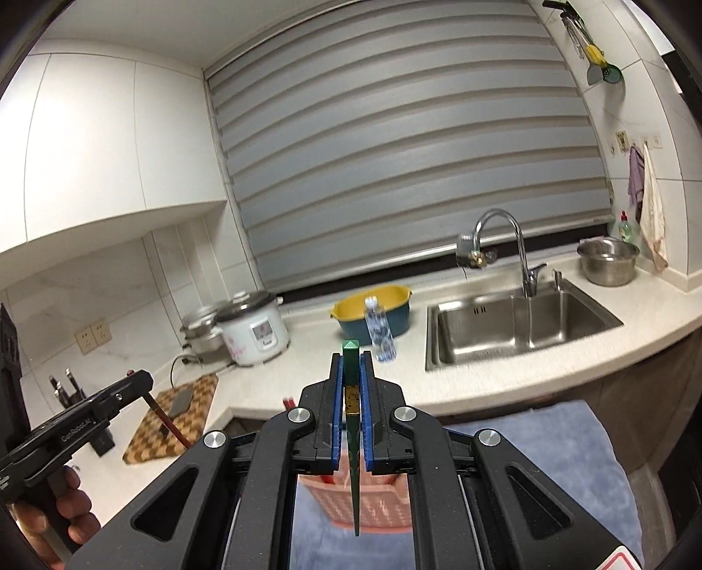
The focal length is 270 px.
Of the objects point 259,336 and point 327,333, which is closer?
point 259,336

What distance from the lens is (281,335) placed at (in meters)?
0.971

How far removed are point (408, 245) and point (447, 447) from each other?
1029 mm

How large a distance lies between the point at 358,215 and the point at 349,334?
484 mm

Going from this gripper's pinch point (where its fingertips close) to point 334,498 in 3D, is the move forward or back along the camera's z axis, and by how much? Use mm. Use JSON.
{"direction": "forward", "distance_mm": 166}

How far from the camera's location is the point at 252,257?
124.0 cm

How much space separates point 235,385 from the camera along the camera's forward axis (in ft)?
2.702

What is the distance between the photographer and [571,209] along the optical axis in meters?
0.805

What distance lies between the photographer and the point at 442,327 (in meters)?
0.925

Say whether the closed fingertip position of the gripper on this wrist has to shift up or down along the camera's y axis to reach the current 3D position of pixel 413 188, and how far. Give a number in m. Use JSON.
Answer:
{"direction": "up", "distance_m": 0.442}

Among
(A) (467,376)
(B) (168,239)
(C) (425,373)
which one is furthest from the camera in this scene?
(B) (168,239)

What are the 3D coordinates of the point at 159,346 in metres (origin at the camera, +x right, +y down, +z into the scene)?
(-0.914, 0.243, 1.036)

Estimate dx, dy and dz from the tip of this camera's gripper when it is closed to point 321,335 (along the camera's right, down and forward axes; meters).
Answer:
(-0.122, 0.120, 0.918)

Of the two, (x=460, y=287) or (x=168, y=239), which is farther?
(x=168, y=239)

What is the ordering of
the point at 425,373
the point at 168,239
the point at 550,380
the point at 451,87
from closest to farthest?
1. the point at 550,380
2. the point at 425,373
3. the point at 451,87
4. the point at 168,239

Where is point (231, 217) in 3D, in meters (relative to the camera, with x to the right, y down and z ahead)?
(-0.576, -0.366, 1.164)

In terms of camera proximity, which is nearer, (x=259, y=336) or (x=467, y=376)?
(x=467, y=376)

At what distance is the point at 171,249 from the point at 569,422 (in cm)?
155.1

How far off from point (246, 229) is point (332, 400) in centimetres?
126.9

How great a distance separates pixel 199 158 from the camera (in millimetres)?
964

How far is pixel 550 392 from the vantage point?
43.6 cm

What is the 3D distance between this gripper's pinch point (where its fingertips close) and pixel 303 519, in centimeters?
43.4

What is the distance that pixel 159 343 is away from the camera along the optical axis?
3.418ft

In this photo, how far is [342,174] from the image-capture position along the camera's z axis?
1.015 meters

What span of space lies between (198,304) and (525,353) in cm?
136.4

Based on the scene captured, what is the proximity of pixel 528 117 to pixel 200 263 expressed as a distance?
159.0 cm

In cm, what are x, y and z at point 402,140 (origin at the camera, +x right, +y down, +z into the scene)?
(18.9, -59.1, 91.3)
